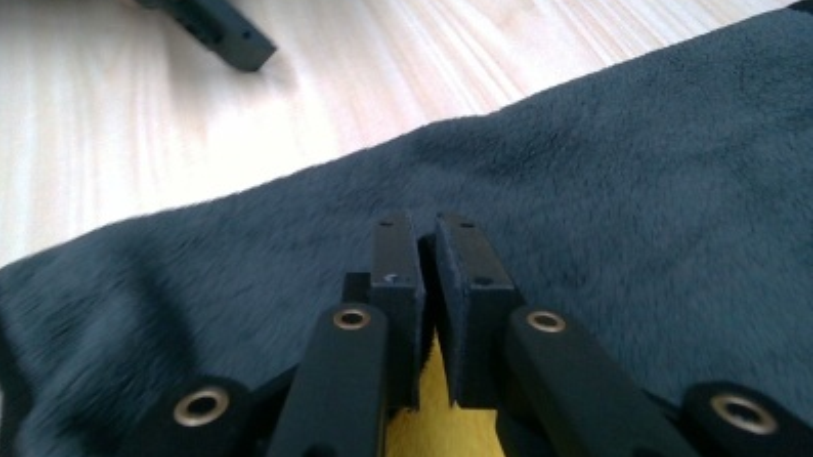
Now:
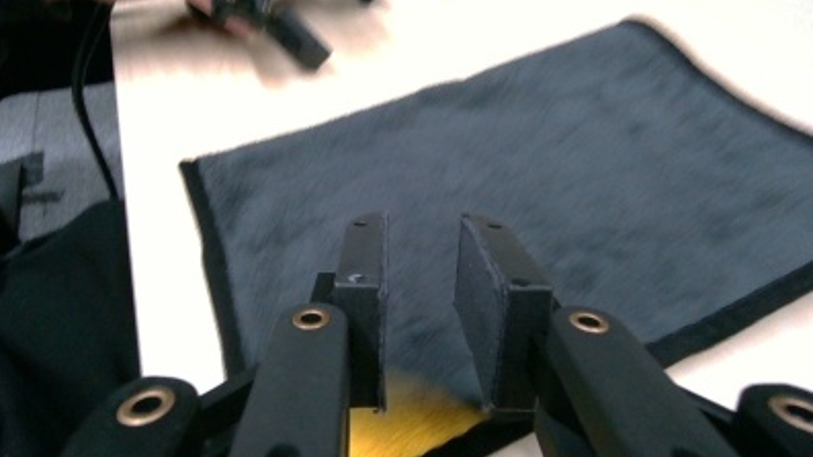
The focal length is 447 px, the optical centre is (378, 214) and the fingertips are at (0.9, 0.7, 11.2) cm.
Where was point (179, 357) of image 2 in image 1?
out of view
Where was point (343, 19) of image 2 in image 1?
out of view
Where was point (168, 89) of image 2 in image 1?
[38, 107]
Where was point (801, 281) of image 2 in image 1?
out of view
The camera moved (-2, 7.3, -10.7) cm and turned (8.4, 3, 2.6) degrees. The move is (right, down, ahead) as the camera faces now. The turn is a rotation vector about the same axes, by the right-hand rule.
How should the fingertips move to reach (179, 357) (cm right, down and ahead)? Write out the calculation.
In image 1: out of view, so can't triangulate
Depth by eye ≈ 18.3 cm
Right of the camera = (x − centre x) × depth / focal length = (179 − 378) × 18.3 / 447 = -8.1 cm
Down from the camera = (y − centre y) × depth / focal length = (357 − 214) × 18.3 / 447 = 5.9 cm
From the fingertips = (right, down, depth) − fingertips = (-8.1, 5.9, 18.3) − (0.9, 0.7, 11.2) = (-9.0, 5.2, 7.1) cm
Is that point where the fingertips would close? no
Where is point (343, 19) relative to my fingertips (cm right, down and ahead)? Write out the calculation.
In image 1: out of view, so can't triangulate
Depth by eye ≈ 32.8 cm
Right of the camera = (x − centre x) × depth / focal length = (343 − 378) × 32.8 / 447 = -2.6 cm
Down from the camera = (y − centre y) × depth / focal length = (19 − 214) × 32.8 / 447 = -14.3 cm
From the fingertips = (right, down, depth) − fingertips = (-2.6, -14.3, 32.8) − (0.9, 0.7, 11.2) = (-3.5, -15.0, 21.6) cm
Is that point where the fingertips would close? no
